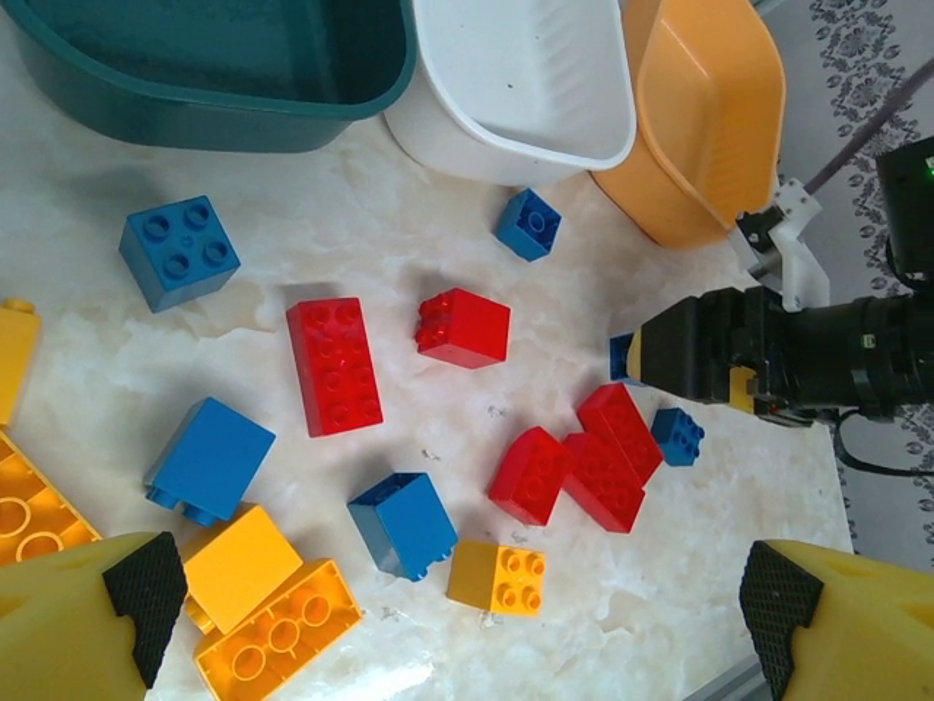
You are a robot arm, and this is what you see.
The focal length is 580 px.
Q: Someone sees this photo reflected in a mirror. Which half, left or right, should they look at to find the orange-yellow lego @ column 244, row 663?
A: right
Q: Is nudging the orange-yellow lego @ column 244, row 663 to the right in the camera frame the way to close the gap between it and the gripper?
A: yes
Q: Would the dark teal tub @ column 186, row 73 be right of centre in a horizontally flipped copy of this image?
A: yes
